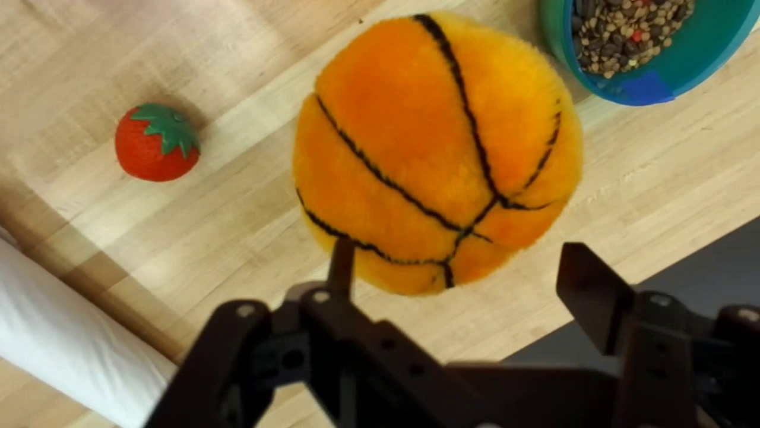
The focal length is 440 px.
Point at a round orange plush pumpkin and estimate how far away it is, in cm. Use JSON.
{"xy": [404, 142], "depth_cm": 16.0}
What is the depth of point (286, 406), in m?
0.403
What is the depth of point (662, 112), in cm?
31.9
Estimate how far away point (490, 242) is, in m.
0.183
